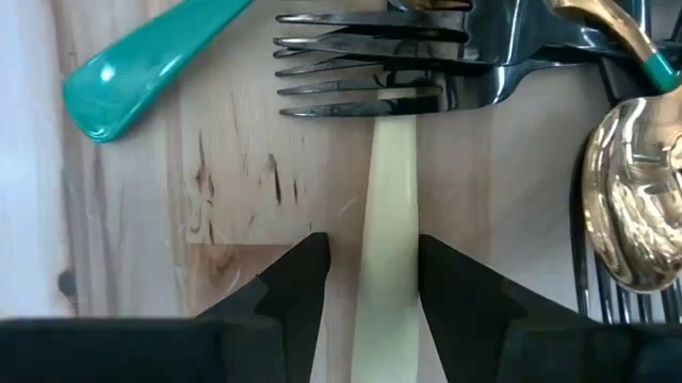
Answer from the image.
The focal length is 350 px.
Q1. From the camera's view, which of right or left makes the statement 'the green handle located at (139, 69) lies to the ___ of the cream handle located at (389, 213)' untrue?
A1. right

Q2. If the cream handle located at (389, 213) were pulled directly toward the green handle located at (139, 69), would it move to the right or left in the image?
A2. left

Q3. If fog creeps into the image from the bottom edge, which of the green handle located at (139, 69) or the cream handle located at (389, 213) is swallowed first?
A3. the cream handle

Q4. Suppose the image is a map with north at the top. Is the green handle located at (139, 69) north of the cream handle located at (389, 213)?
A4. yes

